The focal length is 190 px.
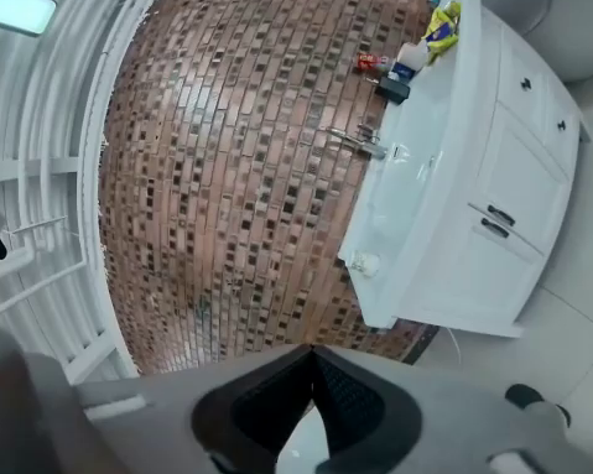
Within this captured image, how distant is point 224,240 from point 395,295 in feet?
2.700

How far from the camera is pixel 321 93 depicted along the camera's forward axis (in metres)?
0.724

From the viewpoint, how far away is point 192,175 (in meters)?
0.874

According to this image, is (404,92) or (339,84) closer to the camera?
(404,92)

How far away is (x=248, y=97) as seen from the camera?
29.84 inches

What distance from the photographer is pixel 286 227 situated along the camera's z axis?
88.9 centimetres

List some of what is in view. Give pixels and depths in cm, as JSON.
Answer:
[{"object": "cup", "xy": [368, 265], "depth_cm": 52.6}]

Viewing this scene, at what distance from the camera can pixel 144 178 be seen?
0.905 meters

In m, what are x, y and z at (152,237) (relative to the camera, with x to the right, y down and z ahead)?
(-0.853, -0.012, 0.986)

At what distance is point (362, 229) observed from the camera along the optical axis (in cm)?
79.4

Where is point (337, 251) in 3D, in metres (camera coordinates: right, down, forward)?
(0.198, 0.072, 0.895)

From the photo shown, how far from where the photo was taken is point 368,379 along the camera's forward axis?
6.3 centimetres

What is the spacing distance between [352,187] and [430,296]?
0.563 m

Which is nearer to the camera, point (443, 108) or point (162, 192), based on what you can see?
point (443, 108)

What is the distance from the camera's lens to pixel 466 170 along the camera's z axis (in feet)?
1.032

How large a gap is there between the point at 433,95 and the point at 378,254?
643mm

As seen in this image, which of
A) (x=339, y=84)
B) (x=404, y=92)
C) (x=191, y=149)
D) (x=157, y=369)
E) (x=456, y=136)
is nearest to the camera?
(x=456, y=136)

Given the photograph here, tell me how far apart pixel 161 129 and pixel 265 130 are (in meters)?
0.588
